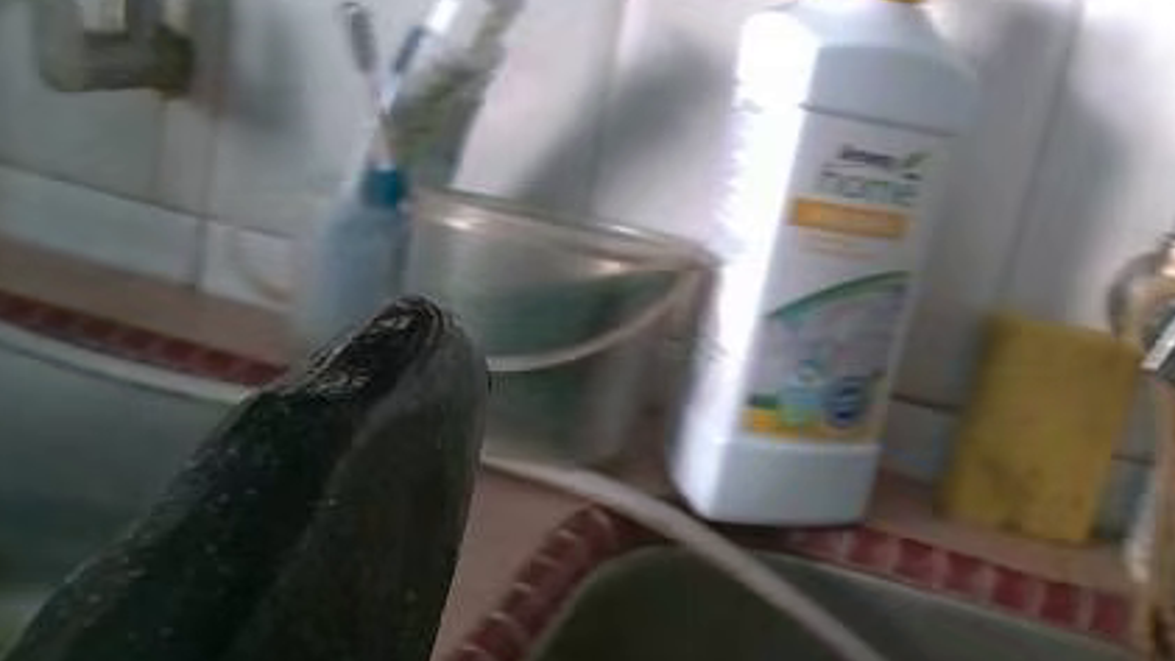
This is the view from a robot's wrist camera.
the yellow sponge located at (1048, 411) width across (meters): 0.060
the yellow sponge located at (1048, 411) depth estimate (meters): 0.463
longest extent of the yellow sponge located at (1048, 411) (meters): 0.089
